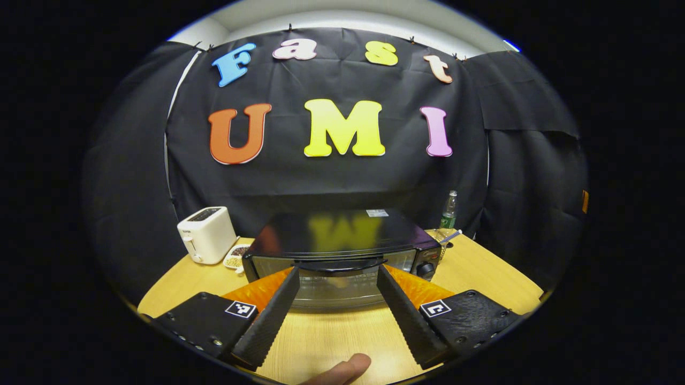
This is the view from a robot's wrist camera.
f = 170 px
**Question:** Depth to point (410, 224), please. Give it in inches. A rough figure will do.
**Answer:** 13

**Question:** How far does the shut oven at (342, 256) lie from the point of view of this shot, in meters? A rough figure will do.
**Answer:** 0.22

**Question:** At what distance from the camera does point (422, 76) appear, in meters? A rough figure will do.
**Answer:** 0.61

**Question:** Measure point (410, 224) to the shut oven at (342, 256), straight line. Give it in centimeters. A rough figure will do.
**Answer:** 17

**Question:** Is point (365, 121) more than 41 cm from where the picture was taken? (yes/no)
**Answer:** Yes

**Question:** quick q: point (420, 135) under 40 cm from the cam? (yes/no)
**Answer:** No

